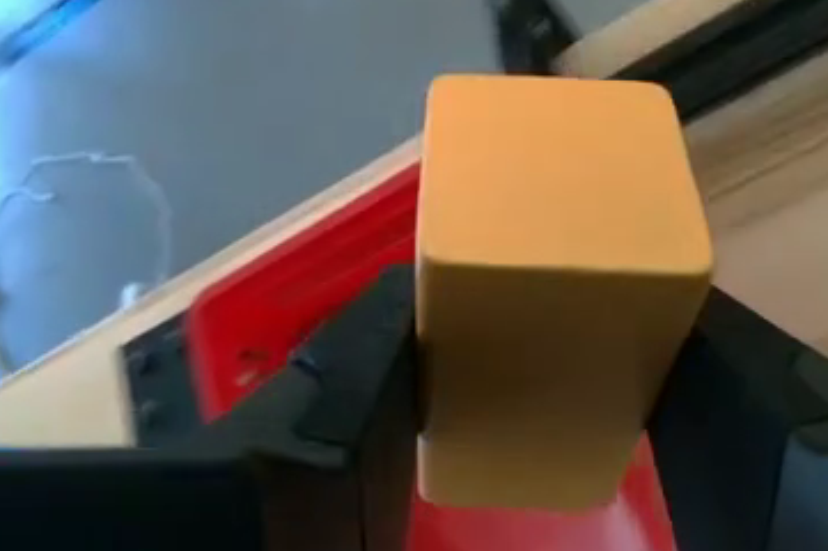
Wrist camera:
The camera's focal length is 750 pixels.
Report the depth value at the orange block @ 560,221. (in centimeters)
That's 7.8 centimeters.
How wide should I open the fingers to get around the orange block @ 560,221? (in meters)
0.029 meters, roughly.
